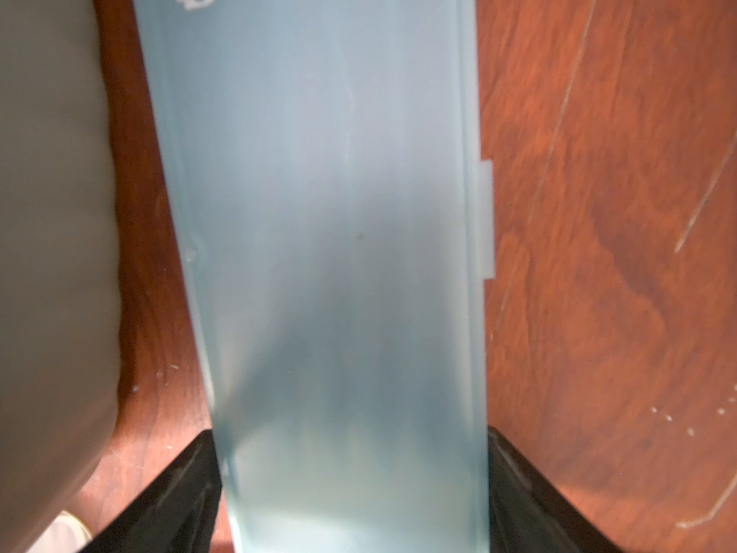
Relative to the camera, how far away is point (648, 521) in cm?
10.3

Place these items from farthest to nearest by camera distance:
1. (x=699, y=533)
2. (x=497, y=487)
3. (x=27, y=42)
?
(x=699, y=533)
(x=497, y=487)
(x=27, y=42)

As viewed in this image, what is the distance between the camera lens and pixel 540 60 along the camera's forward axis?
80 mm

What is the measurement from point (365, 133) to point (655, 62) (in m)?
0.073

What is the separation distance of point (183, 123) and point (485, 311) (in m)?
0.097

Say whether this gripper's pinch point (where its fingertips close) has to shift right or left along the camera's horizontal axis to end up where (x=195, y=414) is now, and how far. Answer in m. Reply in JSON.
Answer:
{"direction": "left", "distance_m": 0.052}

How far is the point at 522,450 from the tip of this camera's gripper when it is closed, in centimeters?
5.3

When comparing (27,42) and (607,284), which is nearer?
(27,42)

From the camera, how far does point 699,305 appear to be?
0.297 ft

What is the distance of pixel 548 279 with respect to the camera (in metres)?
0.090

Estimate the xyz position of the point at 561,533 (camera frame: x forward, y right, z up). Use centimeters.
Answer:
(6.1, 3.6, -4.5)

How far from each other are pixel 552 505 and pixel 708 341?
0.068m

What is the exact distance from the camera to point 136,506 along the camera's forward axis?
63mm

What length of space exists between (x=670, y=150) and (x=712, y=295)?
39 millimetres

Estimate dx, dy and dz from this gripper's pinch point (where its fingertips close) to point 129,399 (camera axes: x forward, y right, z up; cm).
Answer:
(0.3, -7.5, 1.2)

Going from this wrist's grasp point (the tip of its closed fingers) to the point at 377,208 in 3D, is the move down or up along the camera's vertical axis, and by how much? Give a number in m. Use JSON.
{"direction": "up", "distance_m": 0.067}

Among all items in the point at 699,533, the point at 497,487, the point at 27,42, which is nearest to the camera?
the point at 27,42

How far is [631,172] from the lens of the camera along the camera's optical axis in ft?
0.278

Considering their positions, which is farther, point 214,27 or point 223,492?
point 223,492

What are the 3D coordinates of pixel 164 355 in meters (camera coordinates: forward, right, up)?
(0.095, -0.064, -0.023)

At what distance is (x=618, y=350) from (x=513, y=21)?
88 mm

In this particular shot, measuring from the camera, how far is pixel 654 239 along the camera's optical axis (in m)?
0.088

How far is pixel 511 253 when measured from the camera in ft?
0.293

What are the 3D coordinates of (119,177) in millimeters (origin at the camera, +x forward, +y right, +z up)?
(84, -71, 26)

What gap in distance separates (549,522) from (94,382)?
11.1 cm

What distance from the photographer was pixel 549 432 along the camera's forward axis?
0.324 feet
